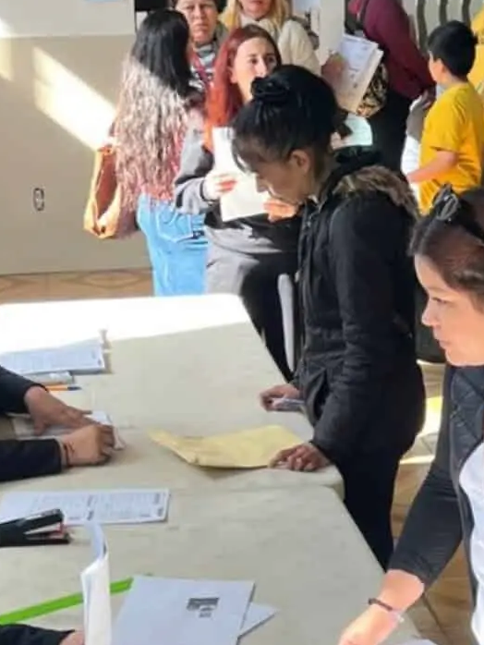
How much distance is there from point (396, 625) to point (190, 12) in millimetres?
3661

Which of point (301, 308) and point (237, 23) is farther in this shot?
point (237, 23)

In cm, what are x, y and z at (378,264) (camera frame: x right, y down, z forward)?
(25, -10, 268)

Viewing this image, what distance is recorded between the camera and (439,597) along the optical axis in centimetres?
386

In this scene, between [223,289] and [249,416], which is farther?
[223,289]

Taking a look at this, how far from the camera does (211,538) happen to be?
246cm

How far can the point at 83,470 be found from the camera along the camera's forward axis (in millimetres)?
2829

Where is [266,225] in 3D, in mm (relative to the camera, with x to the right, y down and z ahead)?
(69, -261, 4057)

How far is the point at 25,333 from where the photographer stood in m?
3.84

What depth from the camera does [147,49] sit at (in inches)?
188

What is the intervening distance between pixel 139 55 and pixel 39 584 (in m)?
2.75

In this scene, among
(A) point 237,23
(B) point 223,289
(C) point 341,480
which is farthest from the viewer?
(A) point 237,23

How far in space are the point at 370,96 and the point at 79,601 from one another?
14.7 ft

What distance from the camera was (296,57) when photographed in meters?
5.37

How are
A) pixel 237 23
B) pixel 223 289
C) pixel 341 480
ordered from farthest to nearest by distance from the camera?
pixel 237 23 > pixel 223 289 > pixel 341 480

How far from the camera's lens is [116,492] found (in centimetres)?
268

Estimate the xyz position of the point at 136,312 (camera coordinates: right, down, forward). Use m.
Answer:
(-0.28, -0.02, 4.02)

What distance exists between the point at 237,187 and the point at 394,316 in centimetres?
131

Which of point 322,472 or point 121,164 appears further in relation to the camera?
point 121,164

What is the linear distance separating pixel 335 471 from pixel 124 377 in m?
0.84

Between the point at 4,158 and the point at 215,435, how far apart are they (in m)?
5.25

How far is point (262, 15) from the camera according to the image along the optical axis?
17.9 feet

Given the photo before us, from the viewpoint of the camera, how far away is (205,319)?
3925 millimetres
